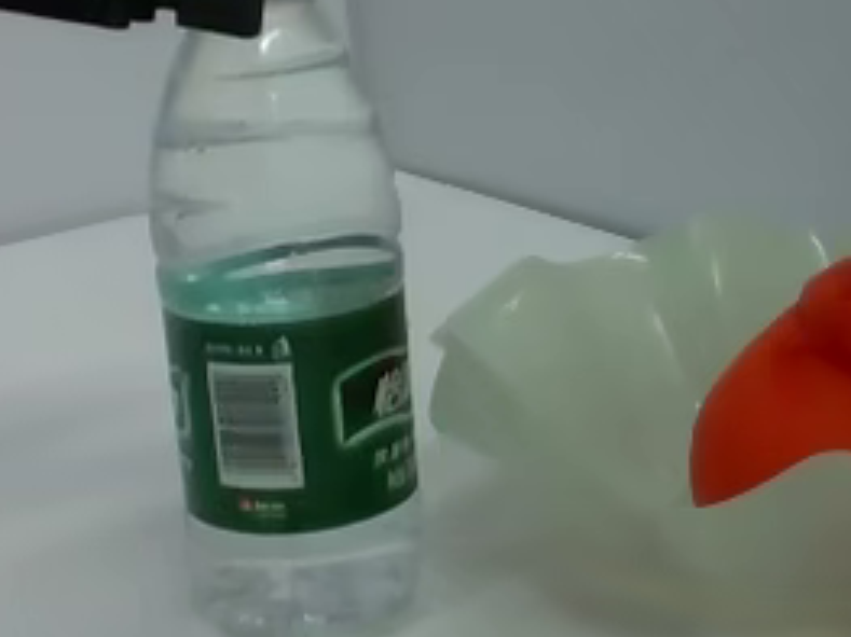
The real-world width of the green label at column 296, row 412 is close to 5.8 cm.
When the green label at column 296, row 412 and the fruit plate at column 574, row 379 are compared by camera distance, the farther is the fruit plate.
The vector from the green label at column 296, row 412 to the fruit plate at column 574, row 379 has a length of 11.7 cm.
